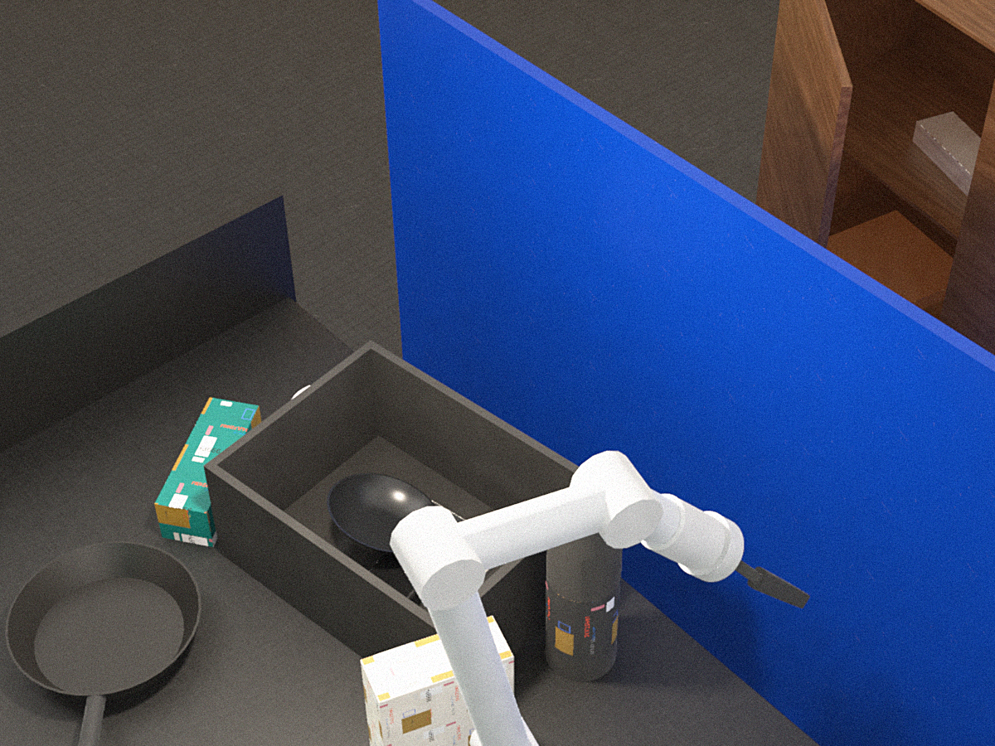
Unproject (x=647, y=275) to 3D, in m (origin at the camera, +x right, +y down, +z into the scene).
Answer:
(0.197, -0.127, 2.206)

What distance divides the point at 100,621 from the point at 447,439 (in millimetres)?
502

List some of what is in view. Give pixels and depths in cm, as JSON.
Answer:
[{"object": "box", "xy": [187, 476], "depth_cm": 222.6}, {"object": "bottle", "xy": [582, 607], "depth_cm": 196.6}]

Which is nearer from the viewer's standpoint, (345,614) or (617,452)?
(617,452)

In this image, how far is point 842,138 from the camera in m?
2.193

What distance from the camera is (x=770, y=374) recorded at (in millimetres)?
2101

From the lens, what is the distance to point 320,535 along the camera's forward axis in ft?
7.334

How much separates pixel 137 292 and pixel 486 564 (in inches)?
40.82

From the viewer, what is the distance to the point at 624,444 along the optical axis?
2455 mm

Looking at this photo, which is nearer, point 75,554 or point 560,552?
point 560,552

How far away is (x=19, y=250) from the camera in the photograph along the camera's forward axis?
3.868m

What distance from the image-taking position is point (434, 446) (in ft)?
7.476

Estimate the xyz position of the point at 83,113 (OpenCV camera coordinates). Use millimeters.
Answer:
(-1043, -652, 4252)

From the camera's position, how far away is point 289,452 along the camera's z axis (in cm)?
221.4

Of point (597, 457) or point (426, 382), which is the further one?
point (426, 382)

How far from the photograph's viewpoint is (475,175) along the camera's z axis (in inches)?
95.38

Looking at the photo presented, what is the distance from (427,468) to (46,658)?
1.839 ft

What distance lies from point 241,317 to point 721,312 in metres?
0.786
